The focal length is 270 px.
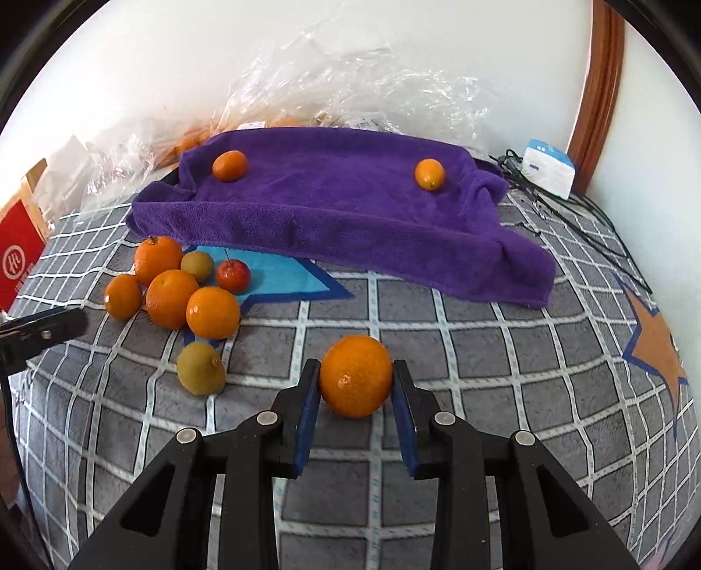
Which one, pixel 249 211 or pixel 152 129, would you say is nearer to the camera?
pixel 249 211

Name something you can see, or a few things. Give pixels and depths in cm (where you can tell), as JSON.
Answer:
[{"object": "purple towel", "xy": [341, 206]}, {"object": "orange tangerine", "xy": [355, 377], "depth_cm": 9.7}, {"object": "grey checked bedspread", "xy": [437, 351], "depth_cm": 14.7}, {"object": "red box", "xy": [18, 259]}, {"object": "small red apple", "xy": [234, 275], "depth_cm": 15.9}]

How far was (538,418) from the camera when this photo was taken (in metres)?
0.118

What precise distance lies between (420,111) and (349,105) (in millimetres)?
110

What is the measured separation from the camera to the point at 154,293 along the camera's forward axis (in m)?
0.134

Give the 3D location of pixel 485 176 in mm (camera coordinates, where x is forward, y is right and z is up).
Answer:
(211, 120, 112)

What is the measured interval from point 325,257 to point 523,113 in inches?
20.12

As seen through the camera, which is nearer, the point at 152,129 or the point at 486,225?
the point at 486,225

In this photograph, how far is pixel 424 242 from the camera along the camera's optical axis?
0.163 meters

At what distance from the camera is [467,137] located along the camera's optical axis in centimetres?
34.7

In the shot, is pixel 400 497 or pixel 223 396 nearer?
pixel 400 497

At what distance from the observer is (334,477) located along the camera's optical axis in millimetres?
102

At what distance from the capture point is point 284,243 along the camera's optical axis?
182 mm

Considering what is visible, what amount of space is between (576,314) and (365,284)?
16.6cm

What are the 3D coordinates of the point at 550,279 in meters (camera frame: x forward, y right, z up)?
(0.162, 0.144, 0.013)

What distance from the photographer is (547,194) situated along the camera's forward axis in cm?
30.9

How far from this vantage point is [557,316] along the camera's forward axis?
159 millimetres

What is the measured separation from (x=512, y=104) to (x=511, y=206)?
308 millimetres
